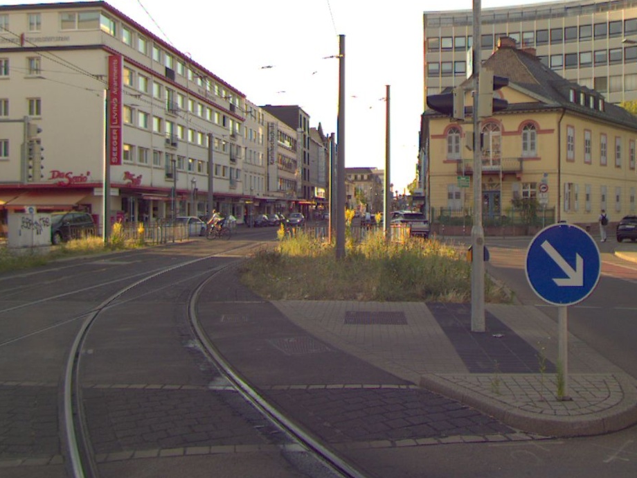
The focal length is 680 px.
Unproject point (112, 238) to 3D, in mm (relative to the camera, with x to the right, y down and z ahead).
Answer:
(-8569, -40, 28578)

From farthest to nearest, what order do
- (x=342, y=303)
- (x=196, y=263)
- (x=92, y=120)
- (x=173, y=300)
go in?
(x=92, y=120) → (x=196, y=263) → (x=173, y=300) → (x=342, y=303)

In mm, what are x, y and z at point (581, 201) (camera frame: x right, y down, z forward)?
(20663, -2875, 53114)

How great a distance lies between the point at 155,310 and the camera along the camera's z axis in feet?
35.1

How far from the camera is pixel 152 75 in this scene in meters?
57.5

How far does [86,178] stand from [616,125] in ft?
144

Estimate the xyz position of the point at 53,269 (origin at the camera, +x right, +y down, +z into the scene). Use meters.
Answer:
(-6.89, 0.75, 17.96)

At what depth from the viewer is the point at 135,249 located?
1054 inches

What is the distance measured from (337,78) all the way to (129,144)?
37.6 meters

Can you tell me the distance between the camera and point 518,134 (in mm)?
49869

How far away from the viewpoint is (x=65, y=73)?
48060 mm

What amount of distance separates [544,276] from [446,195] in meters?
48.1

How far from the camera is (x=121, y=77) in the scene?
158 ft

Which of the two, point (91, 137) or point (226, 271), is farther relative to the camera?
point (91, 137)

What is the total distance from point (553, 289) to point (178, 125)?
6232cm

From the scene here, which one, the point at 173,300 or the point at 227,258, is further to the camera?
the point at 227,258

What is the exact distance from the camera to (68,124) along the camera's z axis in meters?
48.1

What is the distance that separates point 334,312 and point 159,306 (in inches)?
118

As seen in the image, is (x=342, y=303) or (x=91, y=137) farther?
(x=91, y=137)

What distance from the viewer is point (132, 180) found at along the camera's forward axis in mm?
49337

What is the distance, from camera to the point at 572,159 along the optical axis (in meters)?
51.7

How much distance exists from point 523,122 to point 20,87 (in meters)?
36.5

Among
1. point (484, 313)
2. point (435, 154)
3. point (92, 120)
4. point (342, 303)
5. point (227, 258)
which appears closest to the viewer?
point (484, 313)
